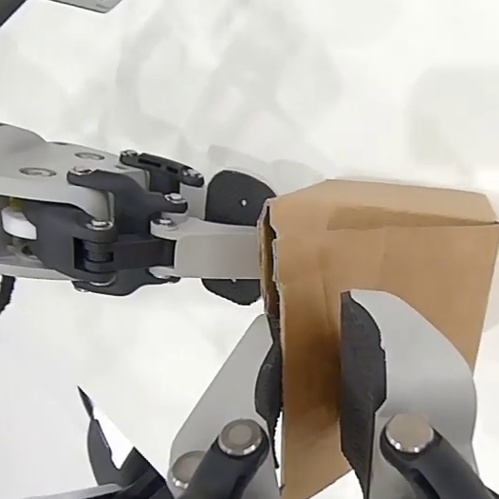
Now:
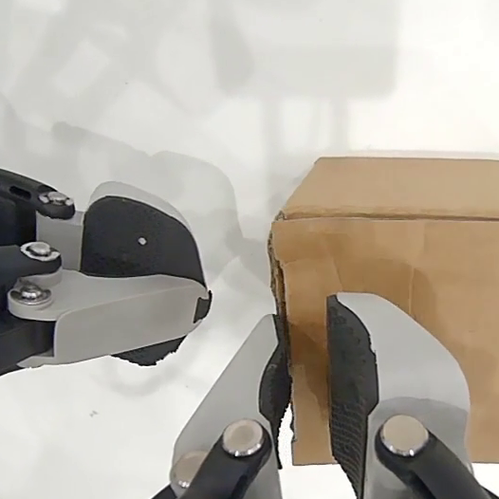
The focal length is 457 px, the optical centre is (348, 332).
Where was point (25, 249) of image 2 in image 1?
[166, 196]
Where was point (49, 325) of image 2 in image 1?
[172, 243]
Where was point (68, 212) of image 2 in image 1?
[199, 182]
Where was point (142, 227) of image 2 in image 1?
[245, 192]
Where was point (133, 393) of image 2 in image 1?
hidden
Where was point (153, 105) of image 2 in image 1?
[272, 127]
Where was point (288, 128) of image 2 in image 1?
[367, 134]
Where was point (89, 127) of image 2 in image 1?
[231, 147]
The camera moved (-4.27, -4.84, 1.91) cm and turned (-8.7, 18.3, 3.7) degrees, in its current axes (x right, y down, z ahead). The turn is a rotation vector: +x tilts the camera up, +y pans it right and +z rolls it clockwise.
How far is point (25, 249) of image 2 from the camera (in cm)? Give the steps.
Match in image 1: (166, 196)
Lens distortion: small
With the camera's turn undone = (166, 196) rotated by (8.7, -18.3, -3.7) degrees = (-72, 96)
Shift in y = 96 − 249 = -153 px
Pixels from centre = 96 − 332 = -236 px
Depth = (focal length × move down − pixels from centre × move ahead) ÷ shift = (457 × (-4.84) − (-236) × 1.91) ÷ (-153) = (-2211.88 − (-450.76)) ÷ (-153) = -1761.12 ÷ (-153) = 11.5 cm
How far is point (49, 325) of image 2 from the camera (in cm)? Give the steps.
Match in image 1: (172, 243)
Lens distortion: small
With the camera's turn undone = (172, 243) rotated by (8.7, -18.3, -3.7) degrees = (-52, 160)
Shift in y = 160 − 325 = -165 px
Pixels from centre = 160 − 332 = -172 px
Depth = (focal length × move down − pixels from centre × move ahead) ÷ shift = (457 × (-4.84) − (-172) × 1.91) ÷ (-165) = (-2211.88 − (-328.52)) ÷ (-165) = -1883.36 ÷ (-165) = 11.4 cm
